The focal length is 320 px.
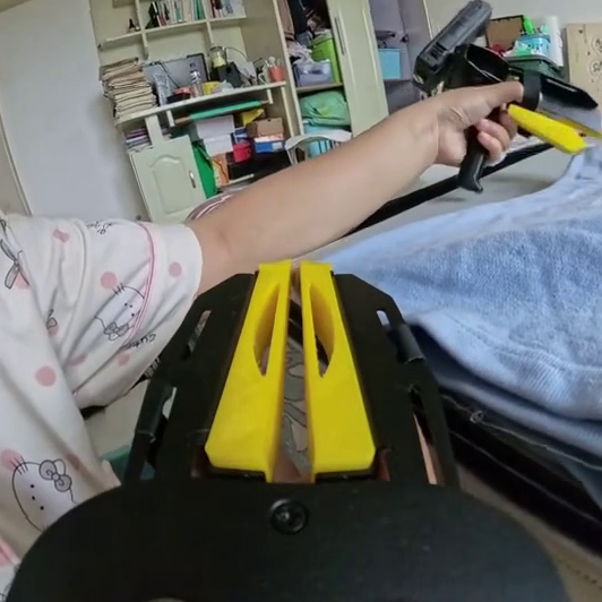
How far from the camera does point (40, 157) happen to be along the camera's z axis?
215.1cm

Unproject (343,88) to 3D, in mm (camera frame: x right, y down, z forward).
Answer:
(421, -2001, 2606)

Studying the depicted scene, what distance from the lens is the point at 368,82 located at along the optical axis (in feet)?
8.553

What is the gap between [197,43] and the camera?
2.333 metres

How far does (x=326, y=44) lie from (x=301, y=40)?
23.9cm

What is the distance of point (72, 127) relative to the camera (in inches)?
85.86

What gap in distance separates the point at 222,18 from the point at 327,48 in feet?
3.502

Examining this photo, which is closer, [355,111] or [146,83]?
[146,83]

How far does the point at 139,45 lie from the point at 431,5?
2.917 m

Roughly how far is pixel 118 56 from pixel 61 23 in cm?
69.8

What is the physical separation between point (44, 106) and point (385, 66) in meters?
3.405

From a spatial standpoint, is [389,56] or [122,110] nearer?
[122,110]

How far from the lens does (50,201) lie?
2.355 m

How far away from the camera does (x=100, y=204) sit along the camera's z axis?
2582mm

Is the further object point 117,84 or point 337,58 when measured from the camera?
point 337,58

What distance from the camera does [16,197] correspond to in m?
2.123

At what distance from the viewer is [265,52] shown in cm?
234.4

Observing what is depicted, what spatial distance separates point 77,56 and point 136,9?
705 mm

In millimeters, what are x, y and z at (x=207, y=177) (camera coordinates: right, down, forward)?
(-797, -1044, 2511)

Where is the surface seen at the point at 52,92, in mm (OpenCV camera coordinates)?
(-2263, -1836, 1948)

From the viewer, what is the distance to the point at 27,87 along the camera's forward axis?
180.7 cm
